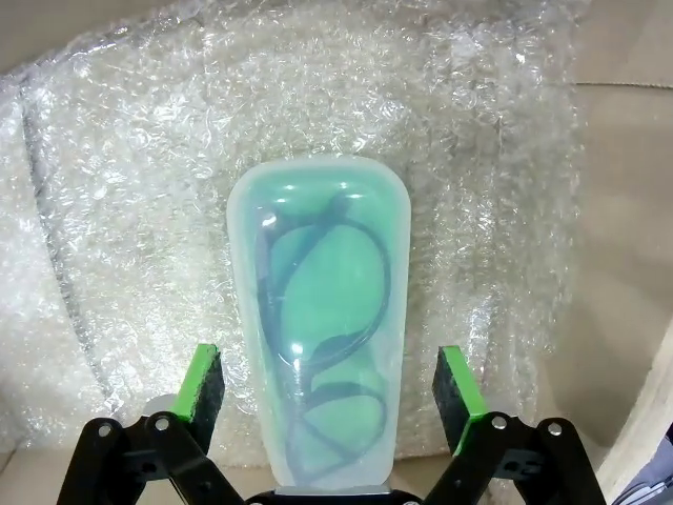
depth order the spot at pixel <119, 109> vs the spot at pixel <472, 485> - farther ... the spot at pixel <119, 109>
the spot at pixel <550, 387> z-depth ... 122 millimeters
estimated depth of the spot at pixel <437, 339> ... 162 millimeters
